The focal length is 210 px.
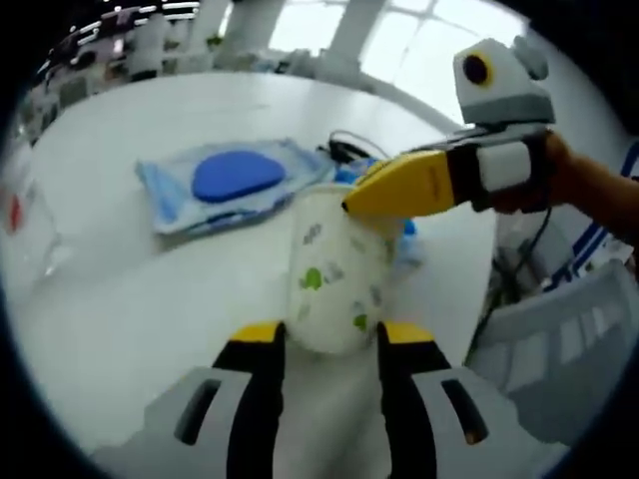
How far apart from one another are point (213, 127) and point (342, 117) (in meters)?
0.382

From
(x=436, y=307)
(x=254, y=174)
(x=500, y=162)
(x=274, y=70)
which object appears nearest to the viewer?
(x=500, y=162)

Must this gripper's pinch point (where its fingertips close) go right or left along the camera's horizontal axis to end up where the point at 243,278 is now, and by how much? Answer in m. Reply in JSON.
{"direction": "left", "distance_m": 0.059}

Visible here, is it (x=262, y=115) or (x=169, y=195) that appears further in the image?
(x=262, y=115)

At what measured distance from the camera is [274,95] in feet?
1.690

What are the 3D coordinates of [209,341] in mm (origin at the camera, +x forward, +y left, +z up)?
(106, 74, -68)

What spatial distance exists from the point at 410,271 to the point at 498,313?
147mm

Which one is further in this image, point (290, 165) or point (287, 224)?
point (290, 165)

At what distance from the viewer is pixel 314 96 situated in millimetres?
648

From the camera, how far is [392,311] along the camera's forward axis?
169 millimetres

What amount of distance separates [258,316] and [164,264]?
0.084 metres

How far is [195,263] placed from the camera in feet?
0.451

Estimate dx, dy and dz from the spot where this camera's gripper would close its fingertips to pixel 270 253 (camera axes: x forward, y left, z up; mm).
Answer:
(44, 44, 34)

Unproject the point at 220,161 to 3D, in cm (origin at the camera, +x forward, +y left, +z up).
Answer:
(20.6, 12.0, 8.2)

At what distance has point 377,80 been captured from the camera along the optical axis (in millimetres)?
2096

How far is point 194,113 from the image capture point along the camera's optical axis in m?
0.305

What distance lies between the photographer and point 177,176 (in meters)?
0.172

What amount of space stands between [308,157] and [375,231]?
7.68 inches

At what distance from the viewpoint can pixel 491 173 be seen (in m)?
0.071

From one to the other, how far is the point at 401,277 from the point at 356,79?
1.855 meters

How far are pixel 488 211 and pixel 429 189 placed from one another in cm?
60.5

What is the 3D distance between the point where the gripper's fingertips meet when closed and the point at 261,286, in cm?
5.2

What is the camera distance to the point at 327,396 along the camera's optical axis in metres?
0.107

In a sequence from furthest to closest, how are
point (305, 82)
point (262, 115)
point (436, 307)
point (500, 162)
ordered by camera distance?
point (305, 82), point (262, 115), point (436, 307), point (500, 162)

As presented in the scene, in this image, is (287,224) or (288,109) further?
(288,109)

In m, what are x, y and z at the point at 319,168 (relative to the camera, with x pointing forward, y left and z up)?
(0.255, 0.010, 0.082)

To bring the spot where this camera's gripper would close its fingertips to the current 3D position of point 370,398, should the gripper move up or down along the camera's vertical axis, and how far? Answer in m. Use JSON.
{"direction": "down", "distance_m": 0.064}
